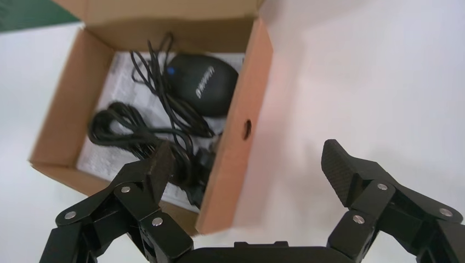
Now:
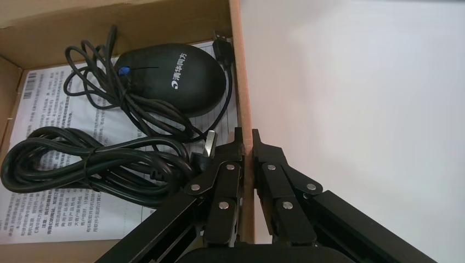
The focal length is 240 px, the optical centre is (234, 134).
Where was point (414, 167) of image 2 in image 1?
out of view
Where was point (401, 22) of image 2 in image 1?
out of view
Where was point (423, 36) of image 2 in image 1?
out of view
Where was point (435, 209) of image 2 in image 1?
out of view
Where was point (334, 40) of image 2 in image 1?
[406, 16]
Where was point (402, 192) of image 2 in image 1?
out of view
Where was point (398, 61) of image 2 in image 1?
out of view
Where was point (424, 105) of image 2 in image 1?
out of view
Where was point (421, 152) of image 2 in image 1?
out of view
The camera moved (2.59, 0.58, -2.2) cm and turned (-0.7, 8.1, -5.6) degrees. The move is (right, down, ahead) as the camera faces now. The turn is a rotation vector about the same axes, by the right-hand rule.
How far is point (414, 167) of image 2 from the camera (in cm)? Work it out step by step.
Same point in image 1: out of view, so can't triangulate
Estimated depth ≈ 20.1 cm
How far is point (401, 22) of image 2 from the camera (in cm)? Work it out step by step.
Same point in image 1: out of view, so can't triangulate
Estimated depth ≈ 23.9 cm
